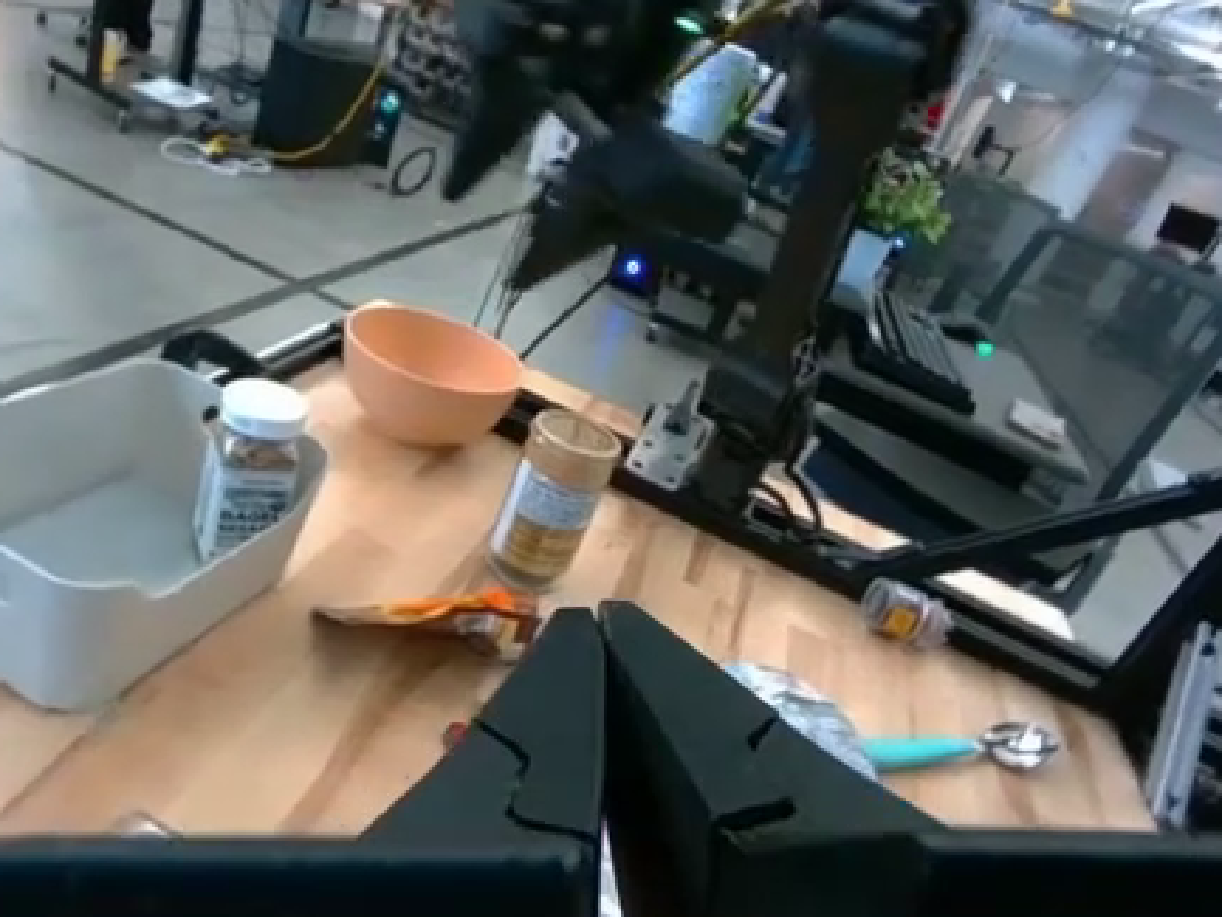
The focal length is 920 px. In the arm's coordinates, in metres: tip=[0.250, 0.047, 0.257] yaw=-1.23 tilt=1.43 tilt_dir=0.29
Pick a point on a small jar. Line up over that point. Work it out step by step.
Small jar: pixel (252, 458)
Spot straight below the gripper: below the picture
Gap right in the picture: about -0.091 m
Gap up in the picture: about 0.345 m
Picture right, in the arm's axes = (cos(yaw), sin(yaw)) = (cos(-1.23), sin(-1.23)) = (0.334, -0.942)
Picture up, in the arm's axes = (-sin(yaw), cos(yaw)) = (0.942, 0.334)
Move = gap right * picture right + gap up * picture up = -0.091 * (0.334, -0.942) + 0.345 * (0.942, 0.334) = (0.295, 0.201) m
Target = tip + move = (0.250, 0.047) + (0.295, 0.201) = (0.545, 0.248) m
Length of the move = sqrt(0.295^2 + 0.201^2) = 0.357 m
Lined up before moving (within 0.02 m)? 0.357 >= 0.02, so no
